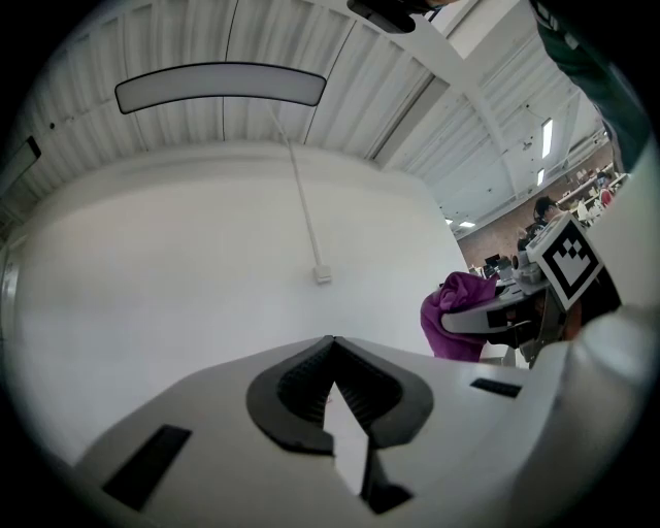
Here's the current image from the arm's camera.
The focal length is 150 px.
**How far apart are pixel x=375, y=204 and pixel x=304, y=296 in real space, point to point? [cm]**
~95.7 cm

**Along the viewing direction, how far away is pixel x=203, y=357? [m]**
~0.487 m

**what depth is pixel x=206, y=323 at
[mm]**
~545 mm

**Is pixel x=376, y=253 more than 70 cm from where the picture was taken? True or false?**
true

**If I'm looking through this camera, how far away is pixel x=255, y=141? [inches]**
~41.4 in

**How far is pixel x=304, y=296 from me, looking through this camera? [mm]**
~749 mm

